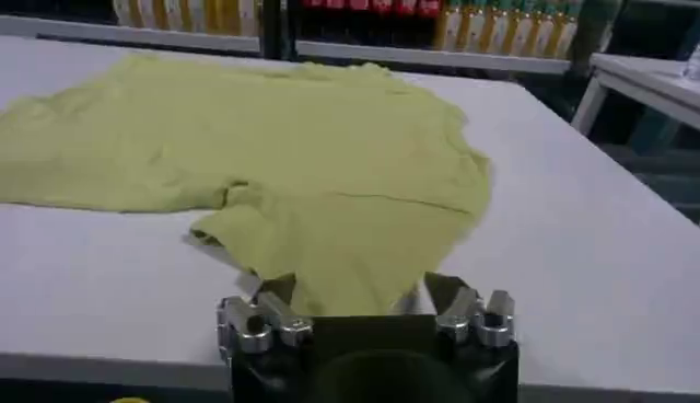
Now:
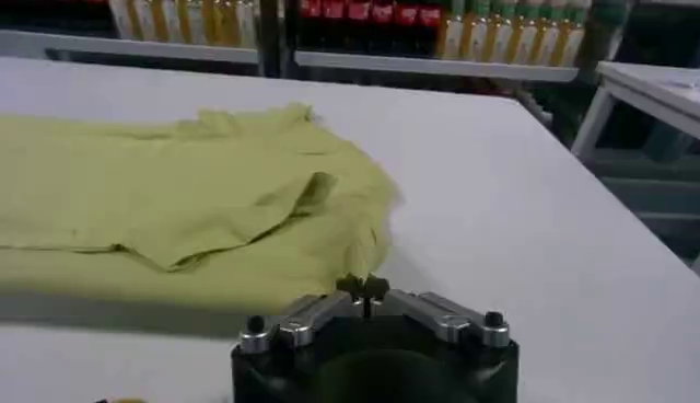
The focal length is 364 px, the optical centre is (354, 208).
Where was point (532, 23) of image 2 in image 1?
[527, 16]
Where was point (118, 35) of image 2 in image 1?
[116, 22]
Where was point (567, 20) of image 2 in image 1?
[561, 13]
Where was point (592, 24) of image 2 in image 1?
[584, 18]
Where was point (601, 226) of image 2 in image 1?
[610, 193]
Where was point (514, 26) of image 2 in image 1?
[510, 19]
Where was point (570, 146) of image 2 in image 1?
hidden
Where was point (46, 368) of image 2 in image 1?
[115, 307]
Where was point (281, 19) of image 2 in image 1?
[284, 10]
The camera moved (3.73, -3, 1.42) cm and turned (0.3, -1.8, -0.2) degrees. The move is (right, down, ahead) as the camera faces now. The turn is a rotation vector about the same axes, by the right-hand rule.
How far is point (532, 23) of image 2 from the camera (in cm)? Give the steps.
Same point in image 1: (527, 16)
Lens distortion: small
With the camera's turn undone = (527, 16) rotated by (-0.3, 1.8, 0.2) degrees = (541, 16)
Parallax in x = 541 - 532 = 9 px, too small to triangulate
Depth ≈ 107.4 cm
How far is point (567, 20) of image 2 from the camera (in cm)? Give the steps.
Same point in image 1: (561, 13)
Lens distortion: small
With the camera's turn undone = (561, 13) rotated by (-0.3, 1.8, 0.2) degrees = (576, 13)
Parallax in x = 576 - 567 = 9 px, too small to triangulate
Depth ≈ 107.9 cm
